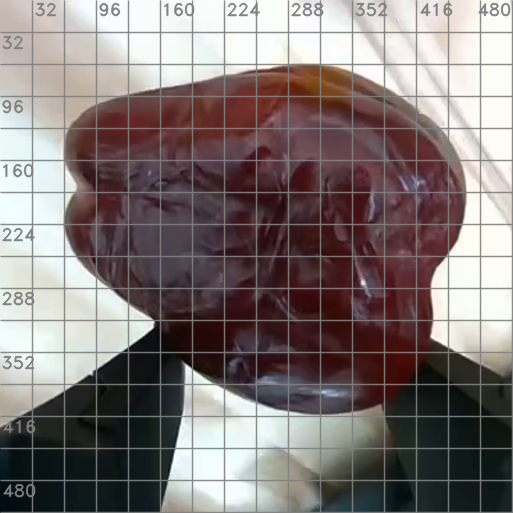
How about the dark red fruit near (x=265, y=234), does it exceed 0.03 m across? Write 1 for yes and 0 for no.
1
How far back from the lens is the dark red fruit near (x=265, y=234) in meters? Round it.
0.08
